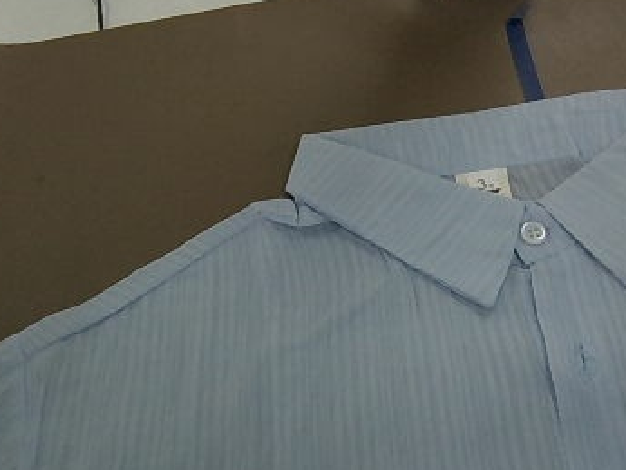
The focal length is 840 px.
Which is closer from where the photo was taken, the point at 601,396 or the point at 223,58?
the point at 601,396

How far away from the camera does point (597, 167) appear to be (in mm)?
422

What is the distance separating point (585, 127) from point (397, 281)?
0.131 meters

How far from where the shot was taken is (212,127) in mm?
474

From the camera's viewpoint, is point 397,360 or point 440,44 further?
point 440,44

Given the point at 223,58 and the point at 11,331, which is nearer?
the point at 11,331

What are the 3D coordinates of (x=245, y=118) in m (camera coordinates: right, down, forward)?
(-0.039, -0.067, 0.475)

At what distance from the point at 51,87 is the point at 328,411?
0.904 ft

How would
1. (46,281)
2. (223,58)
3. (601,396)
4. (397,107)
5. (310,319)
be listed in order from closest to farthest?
(601,396), (310,319), (46,281), (397,107), (223,58)

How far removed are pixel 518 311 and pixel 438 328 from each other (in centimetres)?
3.7

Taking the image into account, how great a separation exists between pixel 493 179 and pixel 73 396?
0.763 feet

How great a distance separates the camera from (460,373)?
0.374 meters

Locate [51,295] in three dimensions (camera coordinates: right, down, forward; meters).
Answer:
(-0.134, 0.031, 0.424)

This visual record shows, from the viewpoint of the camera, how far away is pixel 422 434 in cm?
36.0

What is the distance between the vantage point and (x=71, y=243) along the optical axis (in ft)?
1.446

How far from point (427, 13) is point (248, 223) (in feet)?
0.575

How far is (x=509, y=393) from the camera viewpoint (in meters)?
0.366

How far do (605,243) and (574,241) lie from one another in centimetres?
1.3

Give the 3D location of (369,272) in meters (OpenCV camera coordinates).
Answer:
(0.027, 0.018, 0.409)

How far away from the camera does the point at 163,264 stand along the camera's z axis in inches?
16.75

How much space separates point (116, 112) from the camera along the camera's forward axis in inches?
19.28

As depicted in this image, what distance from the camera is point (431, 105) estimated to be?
46.2 centimetres

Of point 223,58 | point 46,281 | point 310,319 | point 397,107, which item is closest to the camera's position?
point 310,319
